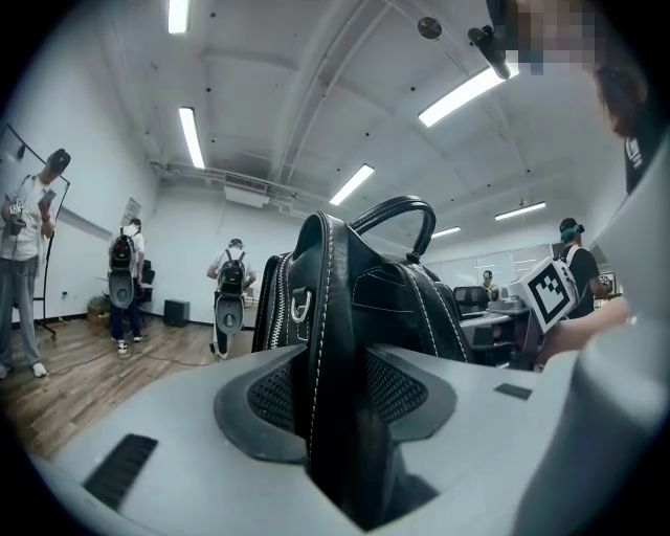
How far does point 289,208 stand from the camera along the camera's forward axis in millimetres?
3502

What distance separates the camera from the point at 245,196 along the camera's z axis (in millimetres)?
3033

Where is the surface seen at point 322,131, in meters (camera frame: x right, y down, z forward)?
(-0.221, -2.366, 2.250)

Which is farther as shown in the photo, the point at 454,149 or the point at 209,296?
the point at 209,296

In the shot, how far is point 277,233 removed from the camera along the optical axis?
377.2cm

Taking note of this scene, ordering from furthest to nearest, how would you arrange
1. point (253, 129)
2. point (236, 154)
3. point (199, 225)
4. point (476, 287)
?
point (199, 225) → point (236, 154) → point (253, 129) → point (476, 287)

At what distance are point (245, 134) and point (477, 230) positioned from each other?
20.967 feet

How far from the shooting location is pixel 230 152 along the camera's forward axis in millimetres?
2413

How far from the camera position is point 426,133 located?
202.3 cm

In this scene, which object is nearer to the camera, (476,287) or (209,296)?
(476,287)

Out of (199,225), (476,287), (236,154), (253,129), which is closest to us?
(476,287)

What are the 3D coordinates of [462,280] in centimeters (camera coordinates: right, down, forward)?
(391.2, 40.1, 413.0)

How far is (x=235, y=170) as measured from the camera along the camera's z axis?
2.914m

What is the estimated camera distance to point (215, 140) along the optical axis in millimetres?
2064

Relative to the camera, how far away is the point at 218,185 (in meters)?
3.162

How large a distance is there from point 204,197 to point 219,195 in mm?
377

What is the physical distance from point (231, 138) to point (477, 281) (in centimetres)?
687.1

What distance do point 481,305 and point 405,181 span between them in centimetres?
325.9

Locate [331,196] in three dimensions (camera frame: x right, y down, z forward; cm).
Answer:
(-12.0, -196.3, 415.5)

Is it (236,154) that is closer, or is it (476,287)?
(476,287)

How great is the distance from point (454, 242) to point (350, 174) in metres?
4.050

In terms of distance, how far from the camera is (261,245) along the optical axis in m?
3.585

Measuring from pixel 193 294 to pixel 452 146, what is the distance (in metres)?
6.219
